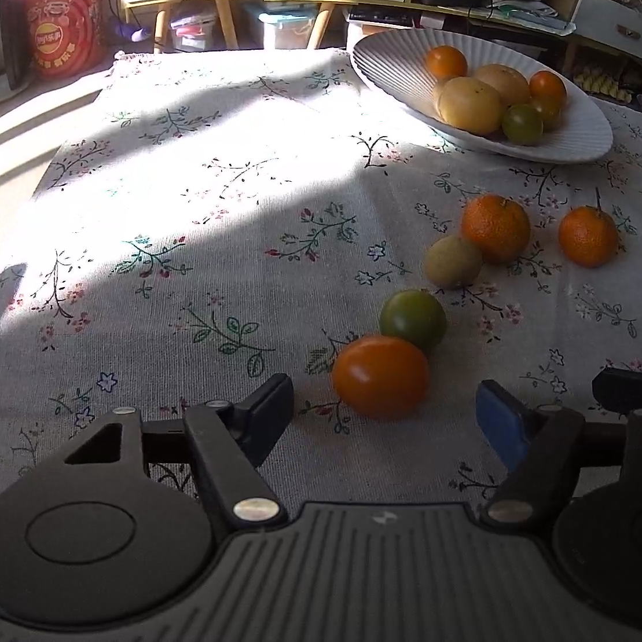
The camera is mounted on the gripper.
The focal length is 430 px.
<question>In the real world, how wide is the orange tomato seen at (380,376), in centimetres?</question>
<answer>3.5</answer>
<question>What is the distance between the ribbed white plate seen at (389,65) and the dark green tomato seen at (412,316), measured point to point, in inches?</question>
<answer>9.1</answer>
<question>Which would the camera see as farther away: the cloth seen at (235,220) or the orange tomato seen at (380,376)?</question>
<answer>cloth</answer>
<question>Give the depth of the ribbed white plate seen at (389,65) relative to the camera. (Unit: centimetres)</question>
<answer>30.9</answer>
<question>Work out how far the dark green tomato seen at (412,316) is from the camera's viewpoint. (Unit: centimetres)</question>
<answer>16.9</answer>
